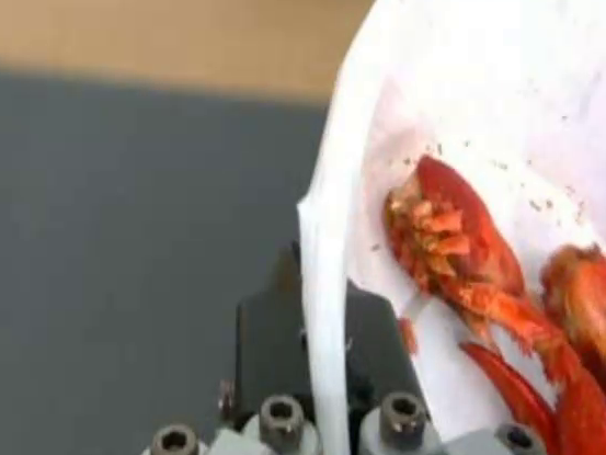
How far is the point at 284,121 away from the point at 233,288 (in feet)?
0.36

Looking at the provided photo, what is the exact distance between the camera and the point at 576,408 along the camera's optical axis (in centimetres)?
18.7

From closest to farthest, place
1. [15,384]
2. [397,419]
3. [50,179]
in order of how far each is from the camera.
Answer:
[397,419] < [15,384] < [50,179]

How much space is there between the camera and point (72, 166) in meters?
0.31

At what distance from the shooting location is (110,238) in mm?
294

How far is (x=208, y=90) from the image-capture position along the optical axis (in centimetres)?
36.5

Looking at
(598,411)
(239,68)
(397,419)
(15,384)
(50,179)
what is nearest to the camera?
(397,419)

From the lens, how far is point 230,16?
410mm

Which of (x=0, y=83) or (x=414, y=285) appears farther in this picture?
(x=0, y=83)

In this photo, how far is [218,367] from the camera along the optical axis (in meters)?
0.28

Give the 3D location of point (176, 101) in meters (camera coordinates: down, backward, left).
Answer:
(-0.063, -0.354, 0.084)

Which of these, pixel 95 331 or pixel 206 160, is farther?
pixel 206 160

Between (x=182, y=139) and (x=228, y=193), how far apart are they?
0.04 metres

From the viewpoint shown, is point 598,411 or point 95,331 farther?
point 95,331

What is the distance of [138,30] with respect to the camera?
1.247 ft

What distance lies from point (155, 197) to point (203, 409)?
0.10m

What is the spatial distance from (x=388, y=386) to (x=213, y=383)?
0.17 meters

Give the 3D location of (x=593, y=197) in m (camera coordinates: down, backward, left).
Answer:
(-0.009, -0.230, -0.119)

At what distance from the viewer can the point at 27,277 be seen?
10.65 inches

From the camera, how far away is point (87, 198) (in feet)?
0.99

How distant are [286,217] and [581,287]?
0.17m

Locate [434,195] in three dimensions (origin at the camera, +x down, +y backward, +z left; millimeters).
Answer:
(-9, -205, -49)
